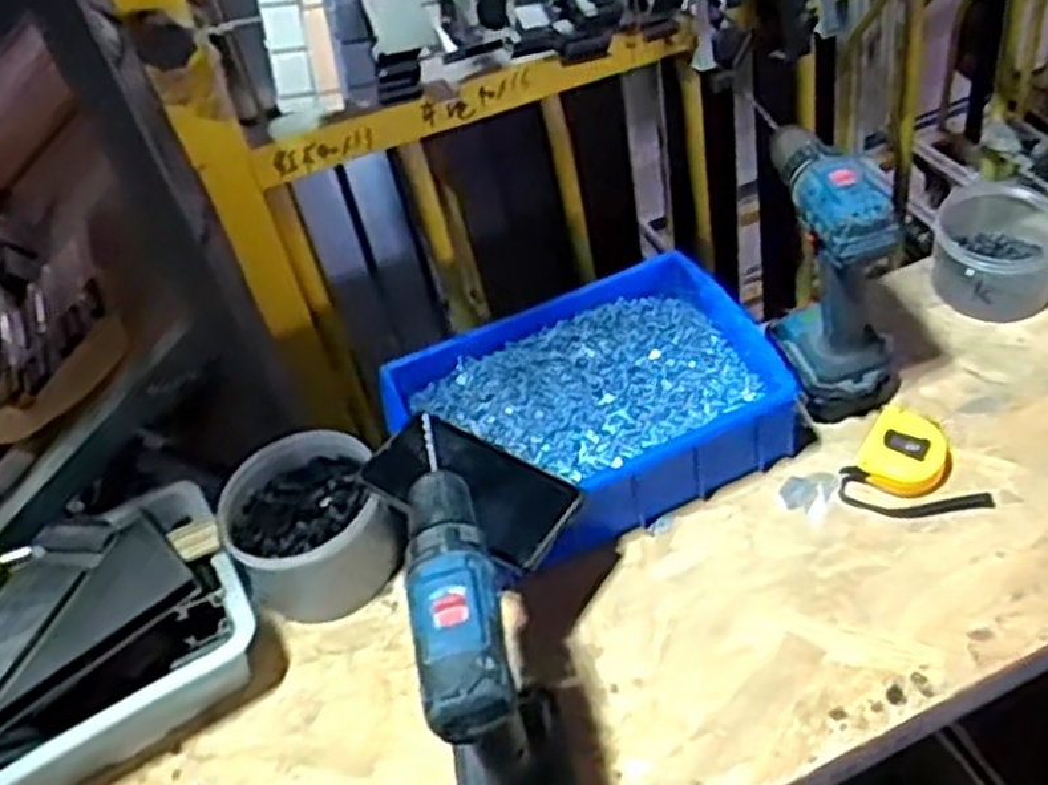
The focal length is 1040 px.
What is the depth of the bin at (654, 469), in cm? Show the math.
Opposite edges: (387, 429), (729, 295)
Physical size ≈ 30.6 cm
Size in pixels = sqrt((729 - 387)^2 + (429 - 295)^2) = 367 px
Distance = focal length * physical size / size in pixels = 1040 * 30.6 / 367 = 86.7 cm
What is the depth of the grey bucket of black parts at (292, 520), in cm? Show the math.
Opposite edges: (271, 442), (348, 616)
Physical size ≈ 14.7 cm
Size in pixels = sqrt((348 - 271)^2 + (616 - 442)^2) = 190 px
Distance = focal length * physical size / size in pixels = 1040 * 14.7 / 190 = 80.5 cm
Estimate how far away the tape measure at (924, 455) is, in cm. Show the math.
Opposite edges: (838, 495), (992, 495)
Physical size ≈ 12.4 cm
Size in pixels = 992 - 838 = 154 px
Distance = focal length * physical size / size in pixels = 1040 * 12.4 / 154 = 83.7 cm
